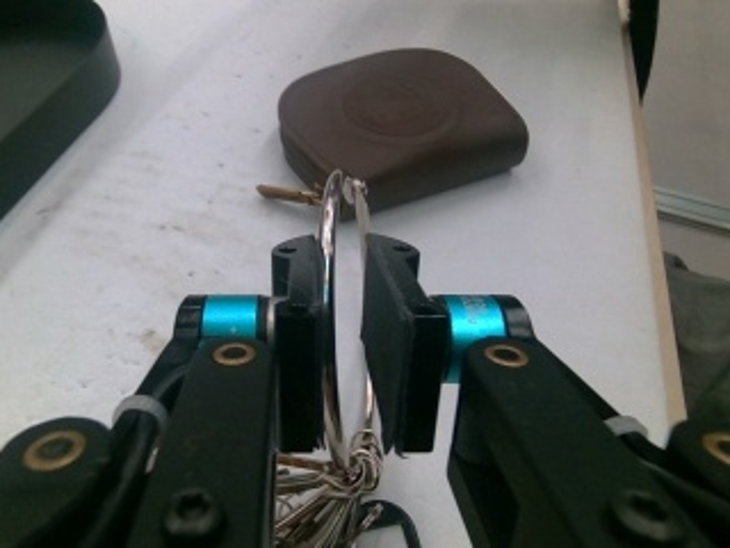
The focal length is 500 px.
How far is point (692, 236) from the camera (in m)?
0.984
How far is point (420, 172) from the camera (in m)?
0.216
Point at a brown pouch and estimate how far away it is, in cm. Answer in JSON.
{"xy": [395, 117], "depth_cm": 22.6}
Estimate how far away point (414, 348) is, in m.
0.080
